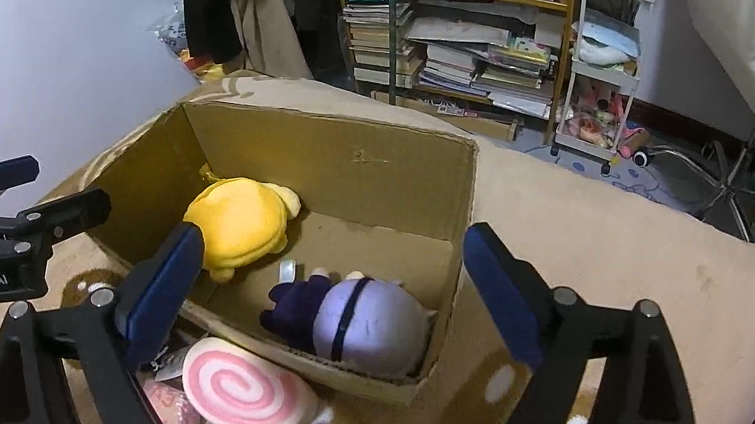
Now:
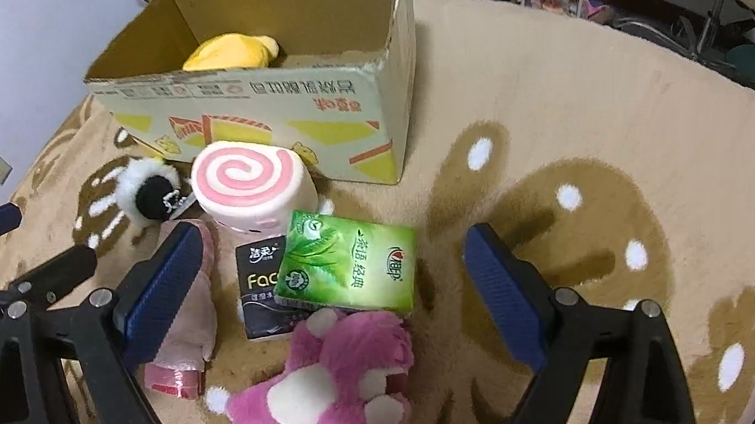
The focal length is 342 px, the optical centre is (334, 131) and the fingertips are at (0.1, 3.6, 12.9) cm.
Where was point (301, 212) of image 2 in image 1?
out of view
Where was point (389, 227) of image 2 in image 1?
out of view
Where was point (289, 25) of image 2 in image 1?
[318, 183]
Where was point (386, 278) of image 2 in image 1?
out of view
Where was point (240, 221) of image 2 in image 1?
out of view
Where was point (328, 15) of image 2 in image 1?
[366, 189]
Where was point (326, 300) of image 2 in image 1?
out of view
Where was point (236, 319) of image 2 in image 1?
out of view
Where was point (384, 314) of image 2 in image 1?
out of view
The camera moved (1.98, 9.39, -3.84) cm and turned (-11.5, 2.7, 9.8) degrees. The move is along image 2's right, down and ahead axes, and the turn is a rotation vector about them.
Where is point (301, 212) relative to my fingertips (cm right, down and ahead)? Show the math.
Same point in image 1: out of view, so can't triangulate
Depth ~ 19.4 cm
Right of the camera = (x - centre x) * depth / focal length = (301 - 334) * 19.4 / 342 = -1.9 cm
Down from the camera = (y - centre y) * depth / focal length = (212 - 131) * 19.4 / 342 = 4.6 cm
From the fingertips = (right, down, depth) - fingertips = (-1.9, 4.6, 19.4) - (0.1, 3.6, 12.9) = (-2.0, 1.0, 6.5) cm
Would the fingertips close on that exact spot? no
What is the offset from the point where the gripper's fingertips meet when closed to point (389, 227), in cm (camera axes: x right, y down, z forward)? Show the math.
Same point in image 1: out of view, so can't triangulate
Depth ~ 18.8 cm
Right of the camera ~ 3.1 cm
Down from the camera ~ 5.5 cm
From the fingertips = (right, down, depth) - fingertips = (3.1, 5.5, 18.8) - (0.1, 3.6, 12.9) = (3.0, 1.9, 5.9) cm
Would the fingertips close on that exact spot? no
